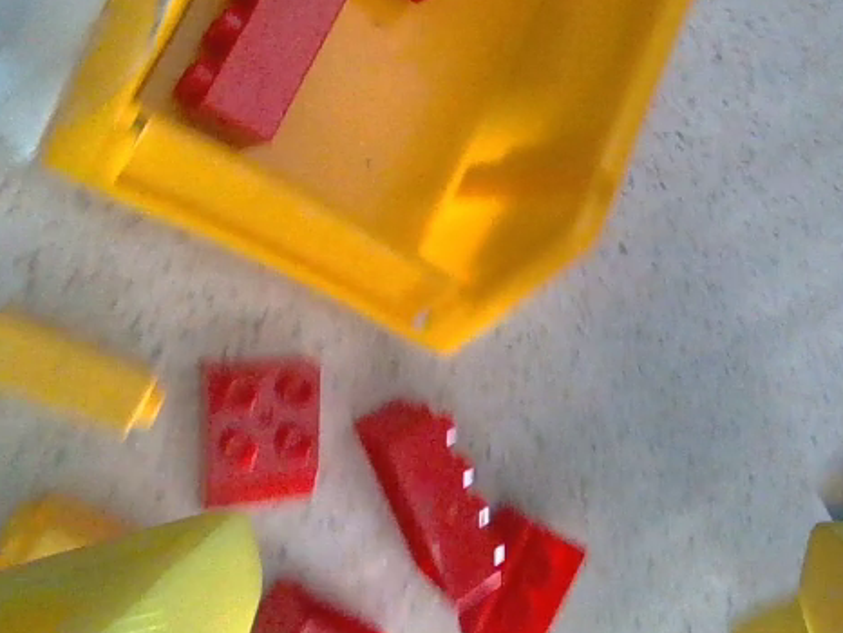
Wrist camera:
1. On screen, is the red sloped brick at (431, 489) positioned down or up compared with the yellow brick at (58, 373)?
down
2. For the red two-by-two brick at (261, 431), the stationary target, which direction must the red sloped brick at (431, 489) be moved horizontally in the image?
left
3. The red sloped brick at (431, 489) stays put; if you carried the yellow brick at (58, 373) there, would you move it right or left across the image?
right
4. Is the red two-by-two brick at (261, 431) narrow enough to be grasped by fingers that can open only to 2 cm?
no
